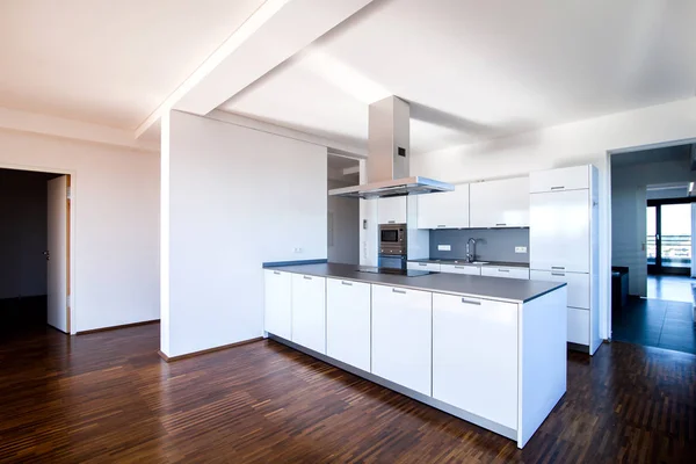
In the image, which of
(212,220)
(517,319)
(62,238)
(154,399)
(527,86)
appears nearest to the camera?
(517,319)

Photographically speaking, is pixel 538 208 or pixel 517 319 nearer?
pixel 517 319

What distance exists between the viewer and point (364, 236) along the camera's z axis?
19.4ft

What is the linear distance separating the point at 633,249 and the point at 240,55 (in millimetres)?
8277

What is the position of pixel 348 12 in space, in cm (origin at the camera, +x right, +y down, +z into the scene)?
(0, -121, 190)

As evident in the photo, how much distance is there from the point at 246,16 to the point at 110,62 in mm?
1373

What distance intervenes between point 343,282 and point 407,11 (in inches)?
82.8

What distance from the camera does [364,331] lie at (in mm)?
2920

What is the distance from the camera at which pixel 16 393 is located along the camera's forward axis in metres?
2.75

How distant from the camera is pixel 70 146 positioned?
437 cm

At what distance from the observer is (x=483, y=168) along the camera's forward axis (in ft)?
16.5

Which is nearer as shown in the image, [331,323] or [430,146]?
[331,323]

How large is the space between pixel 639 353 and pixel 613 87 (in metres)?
2.77

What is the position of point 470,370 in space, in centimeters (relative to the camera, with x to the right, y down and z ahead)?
(80, 90, 224)

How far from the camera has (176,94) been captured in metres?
3.26

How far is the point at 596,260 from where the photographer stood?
392 cm

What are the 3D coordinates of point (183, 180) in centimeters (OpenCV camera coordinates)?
(-170, -53, 356)

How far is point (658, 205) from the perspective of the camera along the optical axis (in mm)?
10172

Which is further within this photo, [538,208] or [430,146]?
[430,146]

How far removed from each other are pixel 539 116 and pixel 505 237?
1.70 metres

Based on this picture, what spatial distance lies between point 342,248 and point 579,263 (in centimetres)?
549

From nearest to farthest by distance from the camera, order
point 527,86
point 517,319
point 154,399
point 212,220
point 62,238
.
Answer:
1. point 517,319
2. point 154,399
3. point 527,86
4. point 212,220
5. point 62,238

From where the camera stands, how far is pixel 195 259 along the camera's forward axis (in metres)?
3.63
